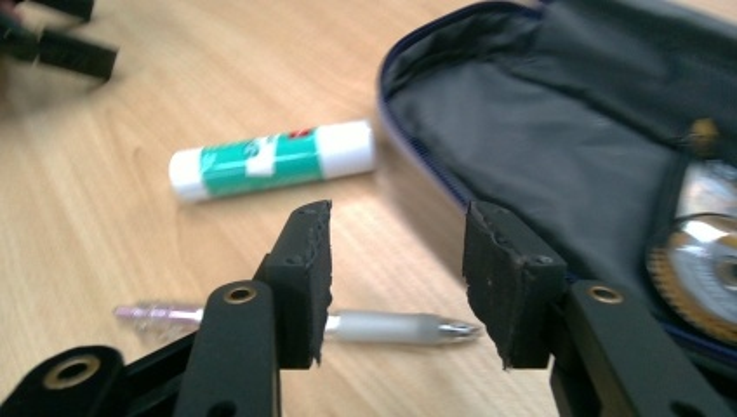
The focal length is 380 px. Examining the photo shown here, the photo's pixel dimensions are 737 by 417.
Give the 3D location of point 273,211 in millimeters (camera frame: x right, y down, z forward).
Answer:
(-46, 1, 187)

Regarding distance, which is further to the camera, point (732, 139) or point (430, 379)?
point (732, 139)

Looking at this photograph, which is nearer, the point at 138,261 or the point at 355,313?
the point at 355,313

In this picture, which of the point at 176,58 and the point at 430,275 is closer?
the point at 430,275

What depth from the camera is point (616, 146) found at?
0.181 metres

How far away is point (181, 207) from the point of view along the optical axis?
0.193 m

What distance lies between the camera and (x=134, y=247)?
182mm

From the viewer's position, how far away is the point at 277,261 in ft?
0.244

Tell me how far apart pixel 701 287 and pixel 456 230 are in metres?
0.087

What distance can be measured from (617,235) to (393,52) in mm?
127

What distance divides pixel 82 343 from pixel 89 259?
0.137 ft

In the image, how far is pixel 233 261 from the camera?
0.173 metres

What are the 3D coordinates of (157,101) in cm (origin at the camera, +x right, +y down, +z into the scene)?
(-13.7, -7.1, 24.6)

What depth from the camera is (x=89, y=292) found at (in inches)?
6.71

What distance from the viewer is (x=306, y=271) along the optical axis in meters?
0.073

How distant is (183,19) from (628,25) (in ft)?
1.030

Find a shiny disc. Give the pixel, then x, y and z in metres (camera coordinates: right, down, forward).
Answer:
[701, 261], at (0.116, 0.018, 0.130)

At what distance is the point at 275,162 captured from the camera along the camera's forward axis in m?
0.177
